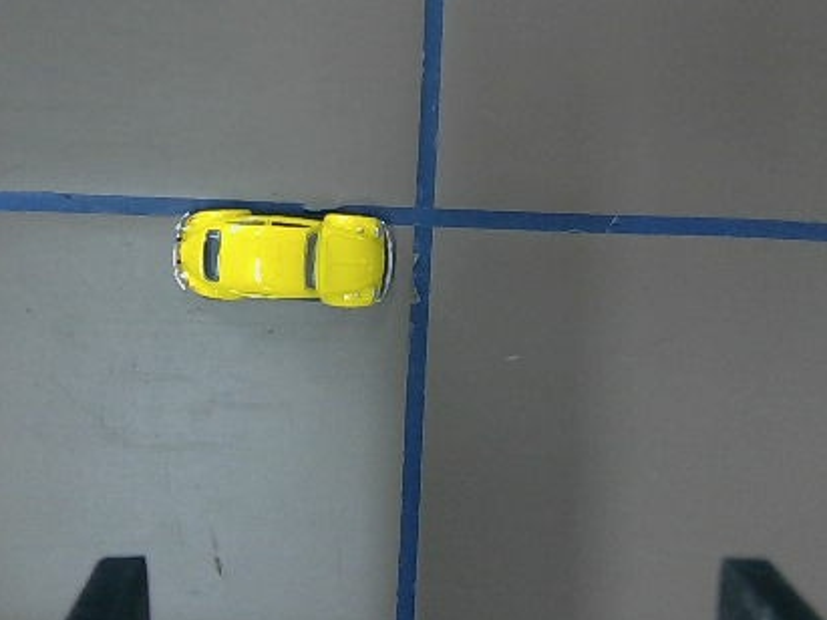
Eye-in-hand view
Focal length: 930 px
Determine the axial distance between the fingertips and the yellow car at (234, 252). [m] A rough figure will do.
0.30 metres

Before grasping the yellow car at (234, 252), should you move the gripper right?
no

